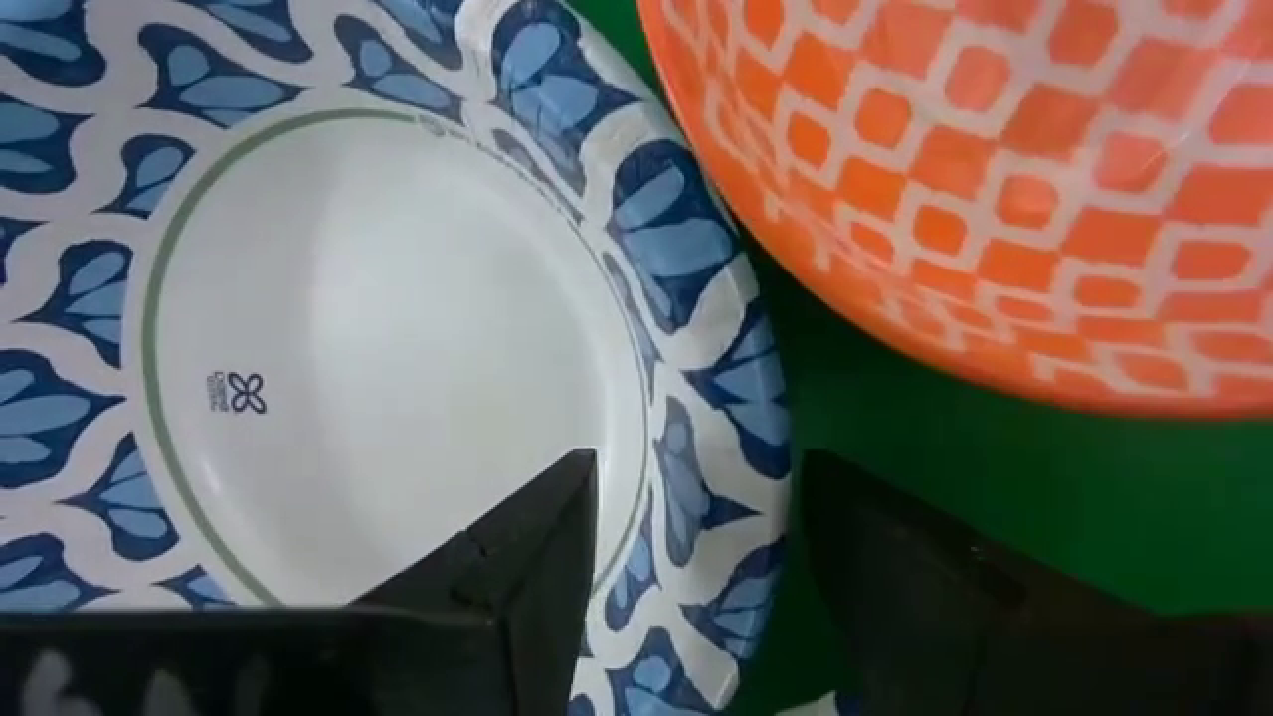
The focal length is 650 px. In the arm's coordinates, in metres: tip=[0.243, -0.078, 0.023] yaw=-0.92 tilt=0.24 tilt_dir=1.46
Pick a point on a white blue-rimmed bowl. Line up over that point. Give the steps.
White blue-rimmed bowl: at (144, 80)
Spot straight below the gripper: (702, 475)
Gap right in the picture ≈ -0.109 m
Gap up in the picture ≈ 0.071 m
Picture right, in the arm's axes = (cos(yaw), sin(yaw)) = (cos(-0.92), sin(-0.92)) = (0.606, -0.796)
Picture up, in the arm's axes = (-sin(yaw), cos(yaw)) = (0.796, 0.606)
Move = gap right * picture right + gap up * picture up = -0.109 * (0.606, -0.796) + 0.071 * (0.796, 0.606) = (-0.010, 0.130) m
Goal = tip + move = (0.243, -0.078) + (-0.010, 0.130) = (0.233, 0.052) m
Distance to move = sqrt((-0.010)^2 + 0.130^2) = 0.130 m
Lined up to begin with (within 0.02 m)? 0.130 >= 0.02, so no
